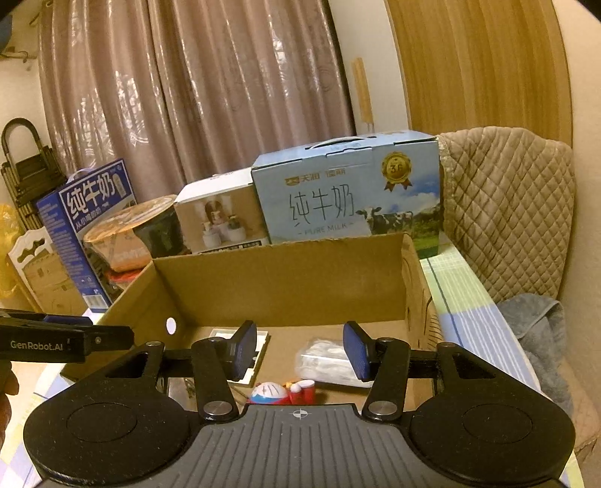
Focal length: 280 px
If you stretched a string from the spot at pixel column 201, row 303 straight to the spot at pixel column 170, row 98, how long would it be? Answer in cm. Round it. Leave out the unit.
119
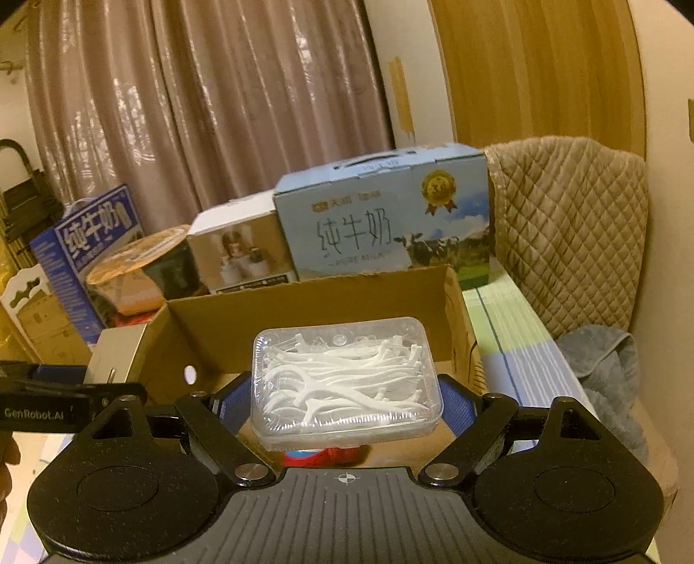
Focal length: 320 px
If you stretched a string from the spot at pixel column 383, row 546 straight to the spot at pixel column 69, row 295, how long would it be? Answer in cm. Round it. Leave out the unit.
60
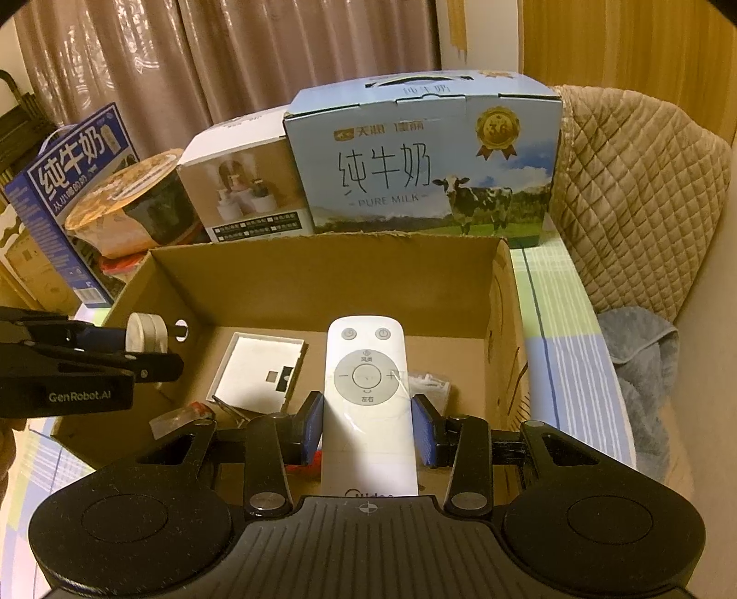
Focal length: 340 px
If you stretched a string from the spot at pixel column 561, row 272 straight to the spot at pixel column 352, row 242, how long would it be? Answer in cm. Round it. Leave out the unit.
27
